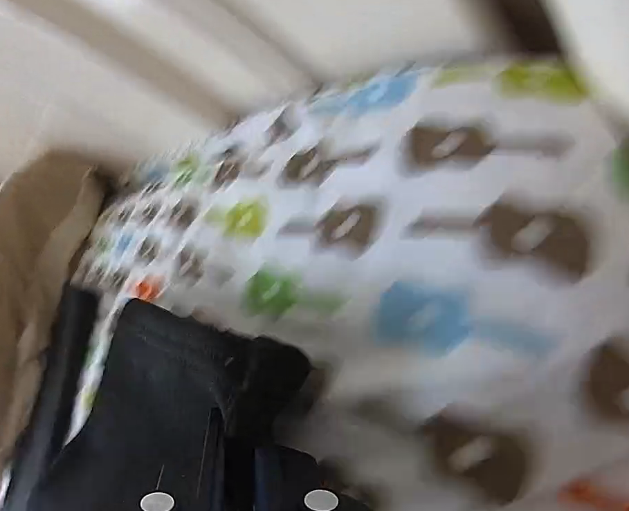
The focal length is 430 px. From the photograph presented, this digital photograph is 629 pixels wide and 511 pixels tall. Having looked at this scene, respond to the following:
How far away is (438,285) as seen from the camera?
14.7 centimetres

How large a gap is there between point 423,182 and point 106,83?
245mm

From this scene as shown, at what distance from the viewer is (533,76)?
15.4 centimetres

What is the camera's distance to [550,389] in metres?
0.107

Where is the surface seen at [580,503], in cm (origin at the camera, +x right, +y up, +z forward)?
(7.6, -6.2, 8.4)

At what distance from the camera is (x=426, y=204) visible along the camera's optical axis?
0.165 m

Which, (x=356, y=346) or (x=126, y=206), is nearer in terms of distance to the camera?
(x=356, y=346)

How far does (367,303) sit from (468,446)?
0.221ft

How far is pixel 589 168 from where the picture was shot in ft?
0.411

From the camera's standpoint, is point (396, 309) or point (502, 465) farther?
point (396, 309)

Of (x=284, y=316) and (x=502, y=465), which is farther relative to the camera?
(x=284, y=316)

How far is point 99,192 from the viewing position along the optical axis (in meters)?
0.447

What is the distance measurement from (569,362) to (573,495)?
38 millimetres

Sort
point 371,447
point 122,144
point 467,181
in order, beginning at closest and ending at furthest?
point 371,447 < point 467,181 < point 122,144

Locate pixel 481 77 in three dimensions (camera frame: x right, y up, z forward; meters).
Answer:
(0.078, 0.082, 0.171)

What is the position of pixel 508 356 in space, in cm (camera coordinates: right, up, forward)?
(6.2, -2.9, 12.0)

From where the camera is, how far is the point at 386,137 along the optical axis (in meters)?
0.195

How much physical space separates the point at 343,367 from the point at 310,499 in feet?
0.275

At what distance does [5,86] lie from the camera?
0.990 ft

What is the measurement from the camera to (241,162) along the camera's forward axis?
275mm

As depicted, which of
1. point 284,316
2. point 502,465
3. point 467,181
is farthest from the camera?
point 284,316

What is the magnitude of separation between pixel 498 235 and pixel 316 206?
9.3 cm

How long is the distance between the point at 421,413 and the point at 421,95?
0.142m
